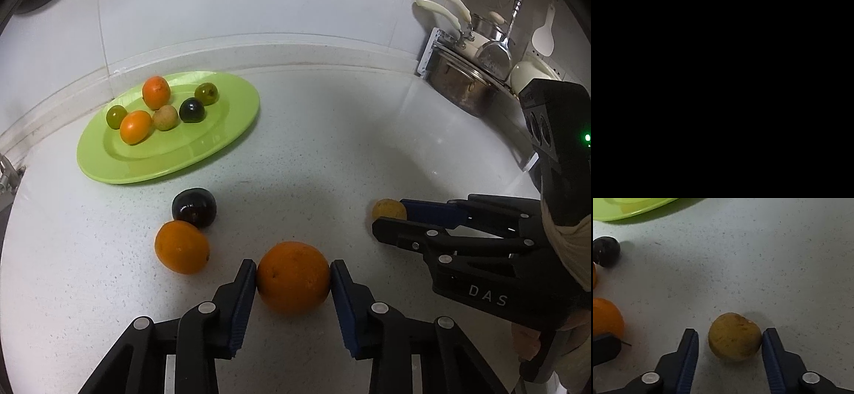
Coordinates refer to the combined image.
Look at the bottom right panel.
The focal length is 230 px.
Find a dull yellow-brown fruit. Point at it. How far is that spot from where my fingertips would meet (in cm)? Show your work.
Where the fingertips would meet: at (731, 335), depth ≈ 12.9 cm
Dull yellow-brown fruit: at (735, 336), depth ≈ 11.2 cm
Forward = object depth − fingertip depth = 11.2 − 12.9 = -1.7 cm
Right of the fingertips ≈ 0.2 cm
Down from the fingertips ≈ -0.4 cm
Distance = √(forward² + right² + down²) = √((-1.7)² + 0.2² + (-0.4)²) = 1.8 cm
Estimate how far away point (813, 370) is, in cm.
11.7
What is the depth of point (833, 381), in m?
0.11
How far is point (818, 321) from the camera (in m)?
0.13
